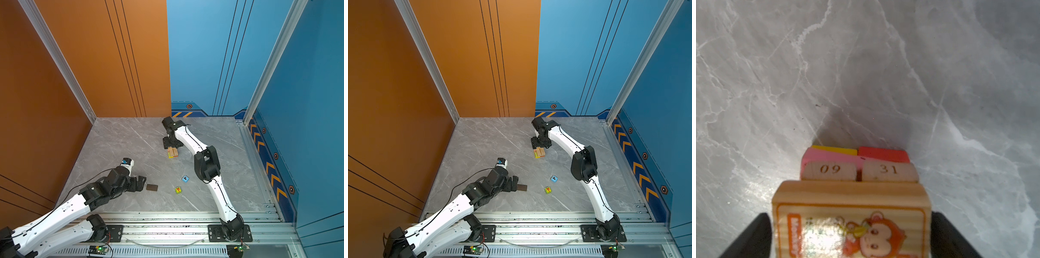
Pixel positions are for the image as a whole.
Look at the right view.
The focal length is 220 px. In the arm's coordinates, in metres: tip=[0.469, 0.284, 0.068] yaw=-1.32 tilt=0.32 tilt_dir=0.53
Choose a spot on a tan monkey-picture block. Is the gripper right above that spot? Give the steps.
Tan monkey-picture block: pixel (850, 234)
Going straight down, the gripper lands at: (848, 224)
Offset right in the image ≈ 0.002 m
Offset up in the image ≈ 0.004 m
Image right, in the arm's axes = (cos(yaw), sin(yaw)) = (cos(-1.32), sin(-1.32)) = (0.248, -0.969)
Image up, in the arm's axes = (-sin(yaw), cos(yaw)) = (0.969, 0.248)
Move = offset right * image right + offset up * image up = 0.002 * (0.248, -0.969) + 0.004 * (0.969, 0.248) = (0.004, -0.001) m
New position = tip + move = (0.469, 0.284) + (0.004, -0.001) = (0.473, 0.283) m
Length of the move = sqrt(0.004^2 + (-0.001)^2) = 0.004 m
Lined up (within 0.02 m)? 0.004 < 0.02, so yes
